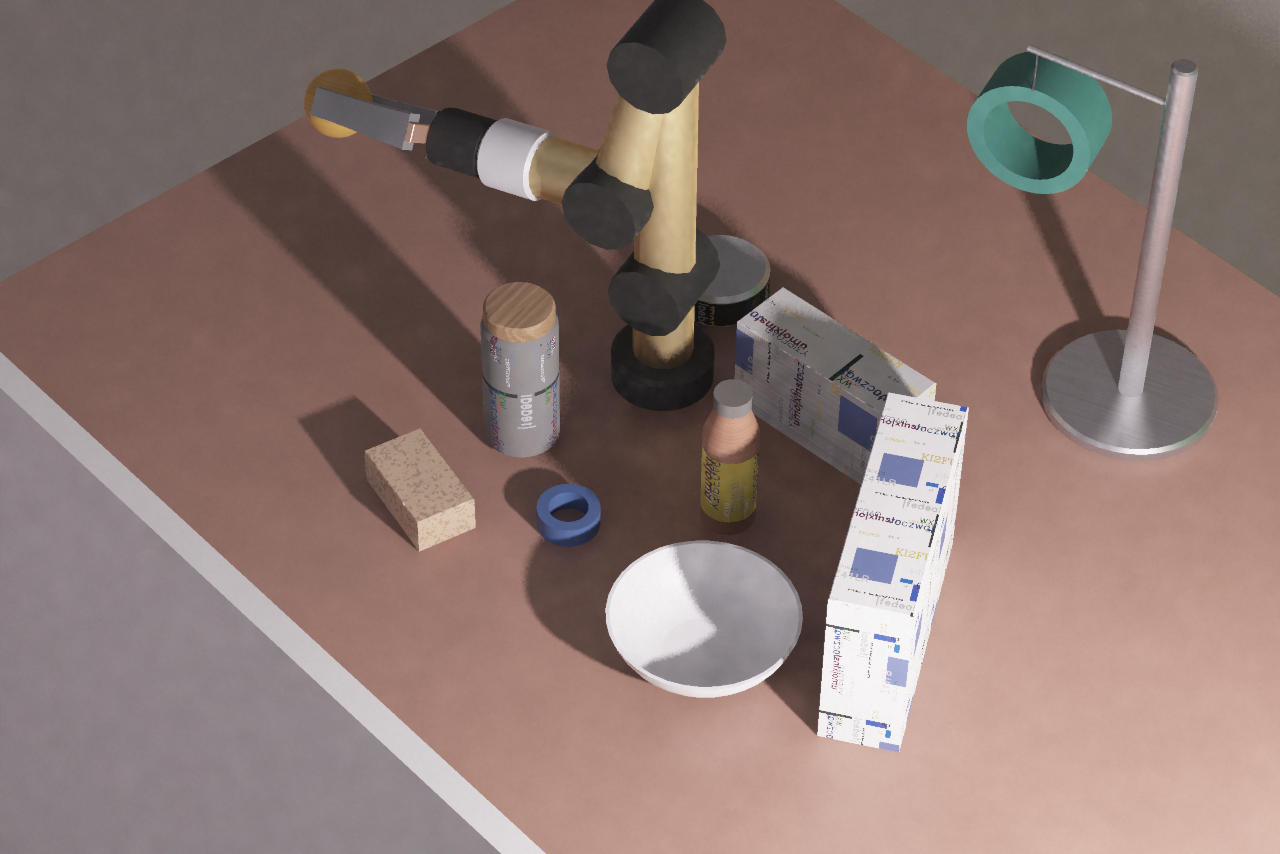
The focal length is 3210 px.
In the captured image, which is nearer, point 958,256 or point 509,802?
point 509,802

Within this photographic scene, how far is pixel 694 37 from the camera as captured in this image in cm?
240.7

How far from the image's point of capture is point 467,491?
2.540 metres

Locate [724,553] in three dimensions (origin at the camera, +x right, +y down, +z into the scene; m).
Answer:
(0.065, 0.098, 2.491)

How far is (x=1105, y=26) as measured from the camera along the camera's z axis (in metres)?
4.266

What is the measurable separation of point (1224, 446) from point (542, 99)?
71.3 cm

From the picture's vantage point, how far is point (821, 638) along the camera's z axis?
248.2 centimetres

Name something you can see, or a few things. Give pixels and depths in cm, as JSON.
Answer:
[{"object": "box", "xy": [819, 380], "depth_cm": 255.7}, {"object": "bowl", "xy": [704, 618], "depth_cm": 249.0}]

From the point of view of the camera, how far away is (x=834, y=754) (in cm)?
240.3

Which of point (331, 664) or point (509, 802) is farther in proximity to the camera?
point (509, 802)

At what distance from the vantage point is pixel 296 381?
2.672 m

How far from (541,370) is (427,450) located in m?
0.115

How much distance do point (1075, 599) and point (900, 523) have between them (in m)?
0.227

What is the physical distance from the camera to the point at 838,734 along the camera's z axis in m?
2.407

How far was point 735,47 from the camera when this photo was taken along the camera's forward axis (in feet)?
9.781

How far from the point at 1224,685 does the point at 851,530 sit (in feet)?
1.091

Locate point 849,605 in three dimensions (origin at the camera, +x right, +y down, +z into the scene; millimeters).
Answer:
(150, 128, 2302)
